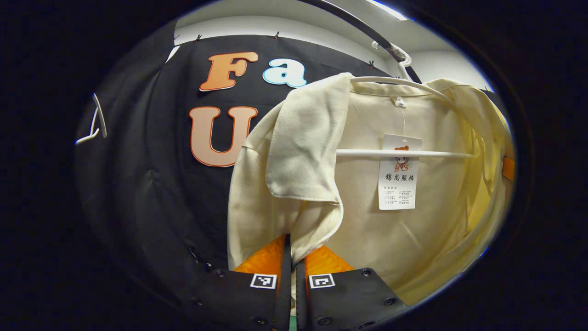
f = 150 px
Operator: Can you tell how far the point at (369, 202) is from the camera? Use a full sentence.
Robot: The range from the camera to the point at (369, 202) is 13.5 cm.
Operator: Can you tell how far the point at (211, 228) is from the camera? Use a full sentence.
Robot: From the viewpoint of this photo, the point at (211, 228) is 71.6 cm away.
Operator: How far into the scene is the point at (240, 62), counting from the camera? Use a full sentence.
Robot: The depth of the point at (240, 62) is 55.5 cm.
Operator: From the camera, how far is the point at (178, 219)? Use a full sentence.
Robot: The camera sees the point at (178, 219) at a depth of 60.4 cm.
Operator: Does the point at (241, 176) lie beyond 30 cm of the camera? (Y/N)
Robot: N
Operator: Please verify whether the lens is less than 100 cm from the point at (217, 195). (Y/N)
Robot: Y
